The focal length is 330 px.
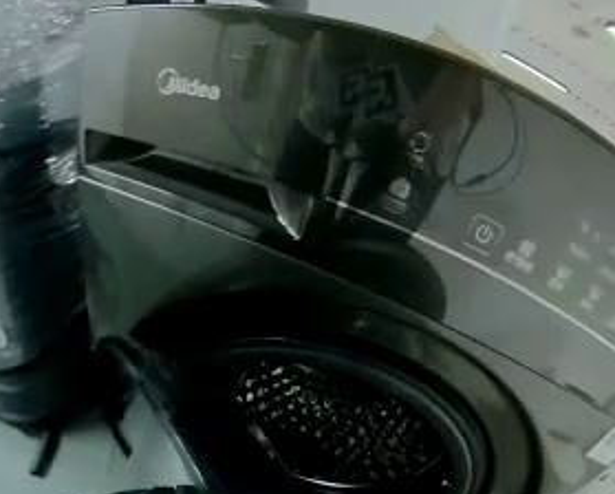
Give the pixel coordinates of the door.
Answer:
(142, 389)

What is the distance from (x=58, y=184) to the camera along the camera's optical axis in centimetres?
47.1

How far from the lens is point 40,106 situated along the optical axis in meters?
0.40

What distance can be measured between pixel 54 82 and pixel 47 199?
0.20 meters

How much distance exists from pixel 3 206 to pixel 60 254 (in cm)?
16.4

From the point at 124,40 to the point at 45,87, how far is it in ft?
1.14

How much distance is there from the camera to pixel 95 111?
217mm

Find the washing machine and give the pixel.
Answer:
(400,206)

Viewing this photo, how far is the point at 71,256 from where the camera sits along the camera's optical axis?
544mm

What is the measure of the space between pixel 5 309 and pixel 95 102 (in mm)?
466

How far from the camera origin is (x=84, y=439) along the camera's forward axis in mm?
578

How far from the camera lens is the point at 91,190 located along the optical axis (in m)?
0.24

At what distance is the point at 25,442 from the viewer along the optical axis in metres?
0.49

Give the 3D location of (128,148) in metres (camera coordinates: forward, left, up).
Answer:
(0.222, 0.123, 0.078)

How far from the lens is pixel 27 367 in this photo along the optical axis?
477 mm

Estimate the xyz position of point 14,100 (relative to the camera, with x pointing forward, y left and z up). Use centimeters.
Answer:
(35.1, 38.4, 24.2)
